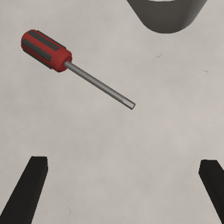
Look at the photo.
> What is the true 3D distance from the screwdriver at pixel (x=62, y=61) to the spot at pixel (x=115, y=58)?
Around 1.9 in
> Report the depth value at the screwdriver at pixel (x=62, y=61).
Around 8.6 in
> How much distance separates the camera from the spot at pixel (x=168, y=187)?
Around 8.4 in
> depth from camera for the spot at pixel (x=106, y=4)
Around 9.3 in
> If I'm looking through this camera, how far away is the spot at pixel (x=90, y=34)?
Around 9.3 in
> Could you estimate how far the spot at pixel (x=69, y=169) is from the camera?
Around 9.2 in
> How far does the camera sit from the spot at pixel (x=115, y=58)?
Around 9.1 in
